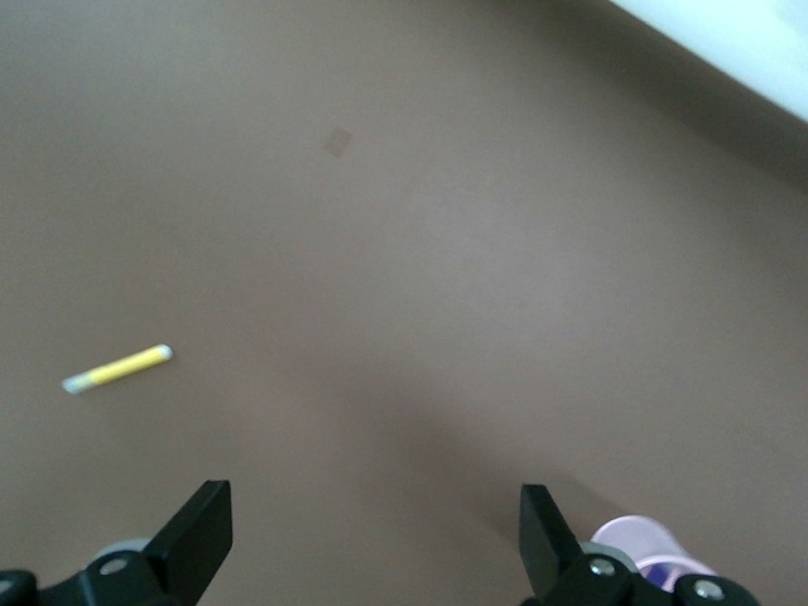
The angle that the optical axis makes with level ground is 79 deg.
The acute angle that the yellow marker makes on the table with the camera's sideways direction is 18 deg.
